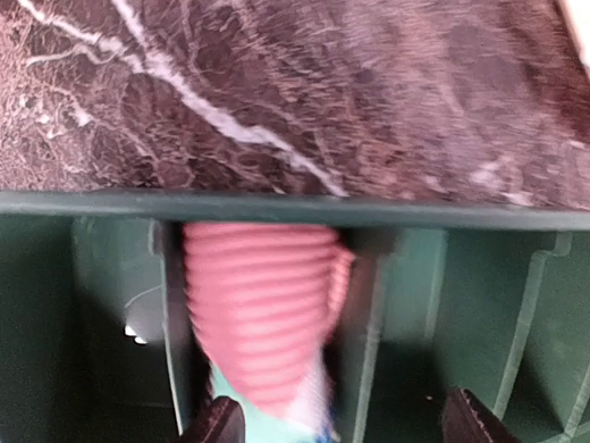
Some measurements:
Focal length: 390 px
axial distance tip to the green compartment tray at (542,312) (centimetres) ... 8.5
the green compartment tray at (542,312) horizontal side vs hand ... right
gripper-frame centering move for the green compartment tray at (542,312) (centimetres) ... 11.0 right; 4.1 down
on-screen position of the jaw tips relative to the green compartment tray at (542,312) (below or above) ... below
